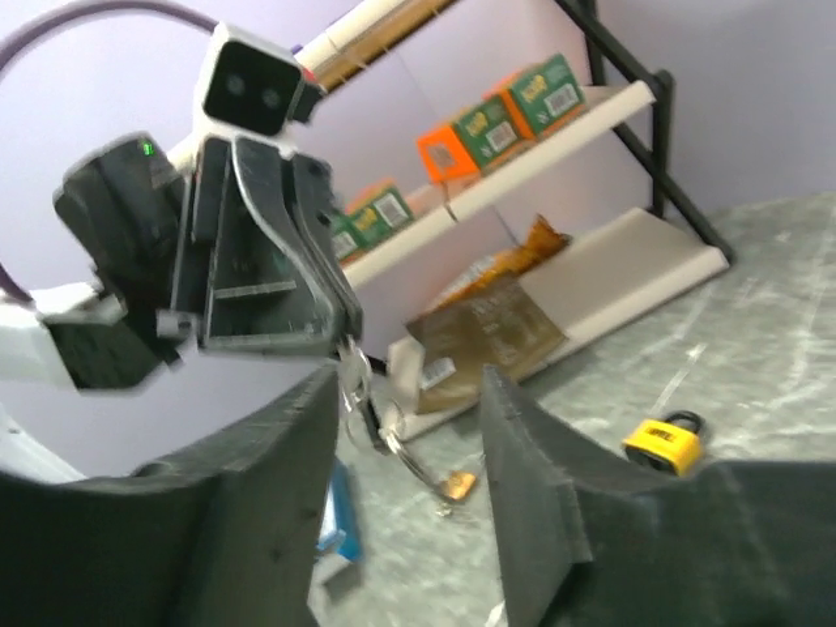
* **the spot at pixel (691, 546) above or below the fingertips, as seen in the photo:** below
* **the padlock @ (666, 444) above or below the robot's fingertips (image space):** below
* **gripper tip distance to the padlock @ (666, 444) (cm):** 31.7
